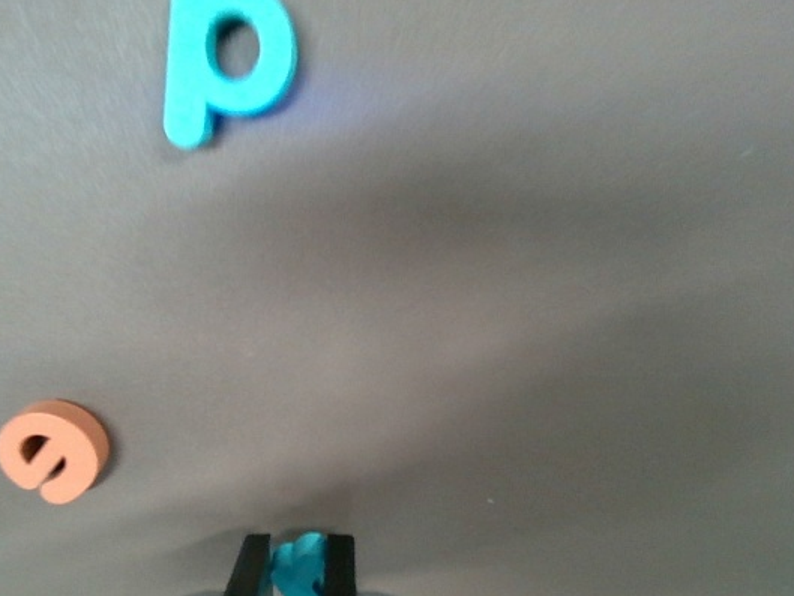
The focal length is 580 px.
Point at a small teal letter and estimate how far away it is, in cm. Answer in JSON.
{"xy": [201, 90], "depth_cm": 11.6}
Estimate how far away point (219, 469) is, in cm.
15.7
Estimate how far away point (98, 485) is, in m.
0.159
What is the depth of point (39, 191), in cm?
13.1
